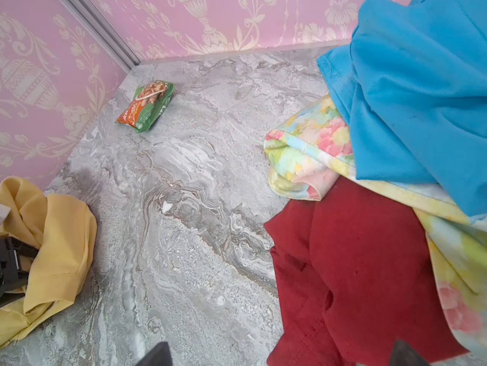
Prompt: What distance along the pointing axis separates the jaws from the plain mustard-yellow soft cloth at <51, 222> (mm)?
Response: 265 mm

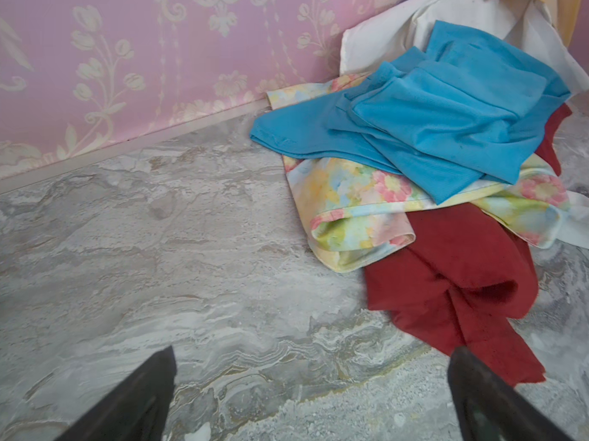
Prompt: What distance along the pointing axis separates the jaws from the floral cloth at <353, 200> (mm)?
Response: 201 mm

